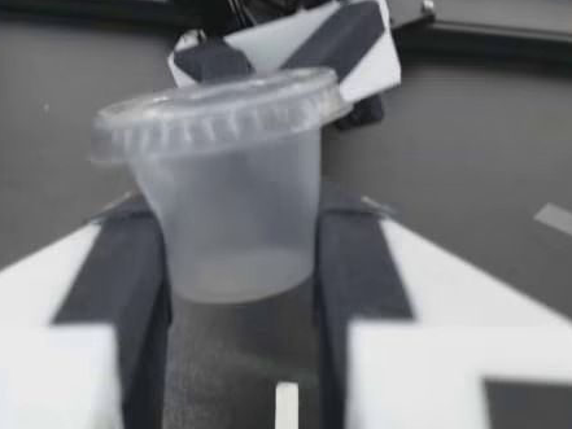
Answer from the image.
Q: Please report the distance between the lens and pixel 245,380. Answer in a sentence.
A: Pixel 245,380 has a depth from the camera of 329 mm.
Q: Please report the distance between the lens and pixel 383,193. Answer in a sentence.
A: Pixel 383,193 has a depth from the camera of 441 mm.
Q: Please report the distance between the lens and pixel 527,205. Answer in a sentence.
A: Pixel 527,205 has a depth from the camera of 446 mm.
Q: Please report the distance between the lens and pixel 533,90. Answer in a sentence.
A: Pixel 533,90 has a depth from the camera of 558 mm.
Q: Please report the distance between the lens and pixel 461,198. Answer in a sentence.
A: Pixel 461,198 has a depth from the camera of 445 mm.
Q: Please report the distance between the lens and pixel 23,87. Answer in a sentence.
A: Pixel 23,87 has a depth from the camera of 488 mm.
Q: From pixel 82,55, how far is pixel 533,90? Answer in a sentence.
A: Going straight from pixel 82,55 to pixel 533,90 covers 298 mm.
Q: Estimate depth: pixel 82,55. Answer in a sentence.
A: The camera sees pixel 82,55 at a depth of 530 mm.
